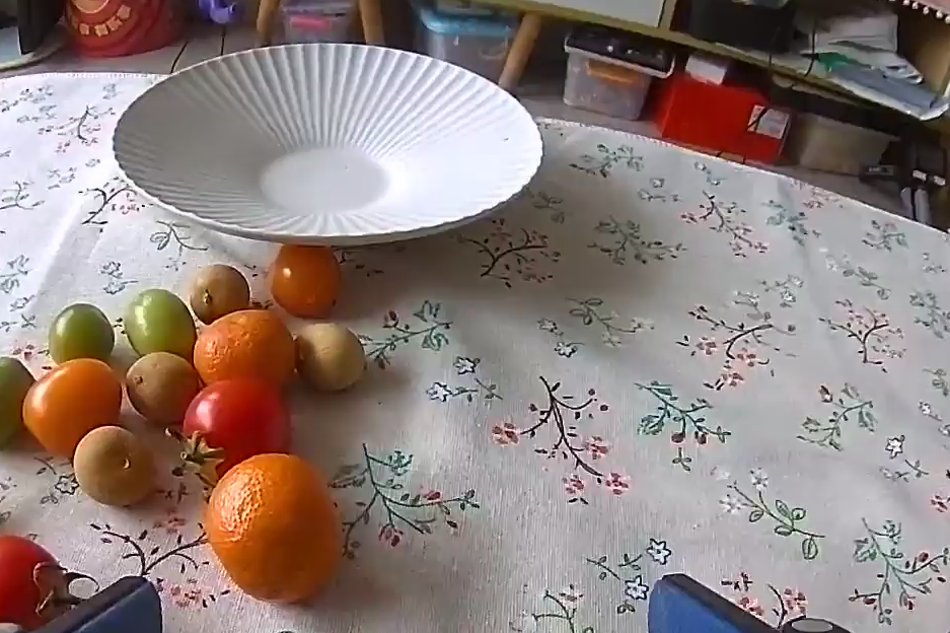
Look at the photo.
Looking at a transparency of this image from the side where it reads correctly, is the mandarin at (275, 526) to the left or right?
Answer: left
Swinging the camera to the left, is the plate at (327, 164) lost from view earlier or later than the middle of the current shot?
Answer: later
